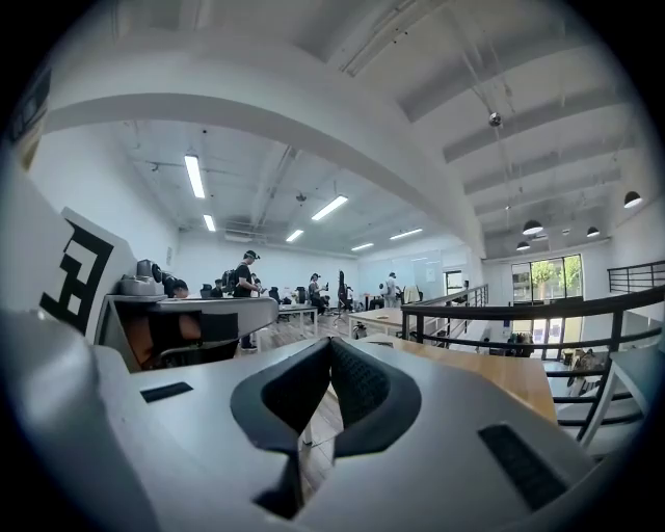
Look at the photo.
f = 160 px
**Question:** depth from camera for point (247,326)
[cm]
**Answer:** About 11.4 cm

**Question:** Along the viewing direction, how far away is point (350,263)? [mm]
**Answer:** About 7236 mm

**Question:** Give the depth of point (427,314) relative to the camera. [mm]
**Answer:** About 1044 mm

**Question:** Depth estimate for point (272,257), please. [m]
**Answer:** About 5.987 m

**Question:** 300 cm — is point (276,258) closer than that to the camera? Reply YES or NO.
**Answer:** NO

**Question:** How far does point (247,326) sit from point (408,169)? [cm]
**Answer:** About 190.7 cm

